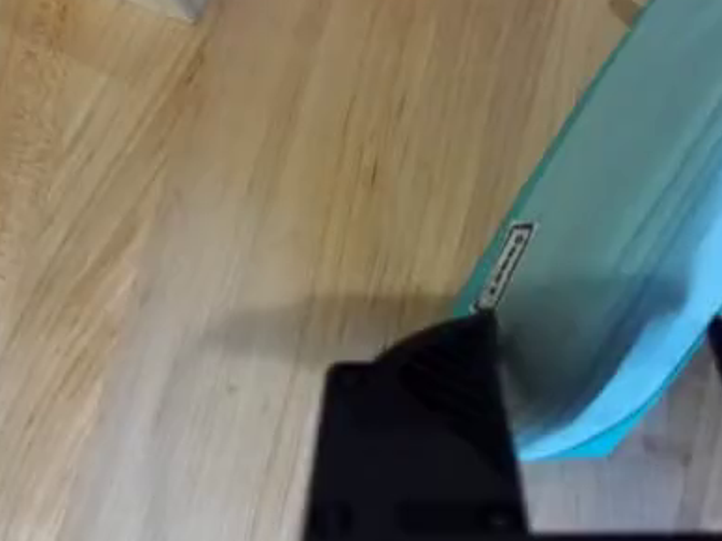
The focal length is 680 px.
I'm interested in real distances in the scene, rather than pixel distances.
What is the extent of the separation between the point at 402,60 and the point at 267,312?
4.61 inches

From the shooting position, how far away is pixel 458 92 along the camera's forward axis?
0.917 feet

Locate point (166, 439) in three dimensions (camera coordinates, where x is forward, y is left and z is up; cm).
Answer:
(27.9, 7.6, -6.7)

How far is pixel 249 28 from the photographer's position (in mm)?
298

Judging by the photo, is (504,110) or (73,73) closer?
(504,110)

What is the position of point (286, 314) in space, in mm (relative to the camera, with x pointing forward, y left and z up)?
(278, 29, -18)

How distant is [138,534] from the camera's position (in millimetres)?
275

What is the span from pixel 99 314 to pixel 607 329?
0.20 m

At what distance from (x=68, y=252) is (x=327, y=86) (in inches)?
4.95

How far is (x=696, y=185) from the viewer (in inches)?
7.09

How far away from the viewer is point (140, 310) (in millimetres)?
288

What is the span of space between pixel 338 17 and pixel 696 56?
0.498 ft

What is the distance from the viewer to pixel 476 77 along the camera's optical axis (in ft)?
0.92

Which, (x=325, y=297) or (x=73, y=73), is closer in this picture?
(x=325, y=297)

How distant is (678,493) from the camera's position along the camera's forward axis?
0.24 metres

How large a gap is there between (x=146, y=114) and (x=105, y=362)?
0.10 meters

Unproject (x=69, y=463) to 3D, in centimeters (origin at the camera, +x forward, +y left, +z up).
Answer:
(28.4, 11.4, -7.7)

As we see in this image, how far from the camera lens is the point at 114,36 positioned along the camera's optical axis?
0.31m

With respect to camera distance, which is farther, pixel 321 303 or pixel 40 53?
pixel 40 53

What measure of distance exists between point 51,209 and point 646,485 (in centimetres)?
26.3

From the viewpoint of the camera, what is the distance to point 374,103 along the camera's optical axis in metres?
0.28
